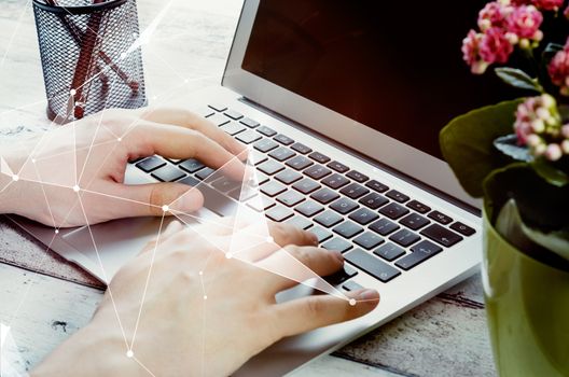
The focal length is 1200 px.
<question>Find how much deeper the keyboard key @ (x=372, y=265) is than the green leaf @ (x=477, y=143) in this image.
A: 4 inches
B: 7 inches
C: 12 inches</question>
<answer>B</answer>
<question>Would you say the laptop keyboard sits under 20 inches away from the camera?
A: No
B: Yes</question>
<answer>A</answer>
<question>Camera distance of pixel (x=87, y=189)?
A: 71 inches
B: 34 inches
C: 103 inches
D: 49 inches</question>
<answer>B</answer>
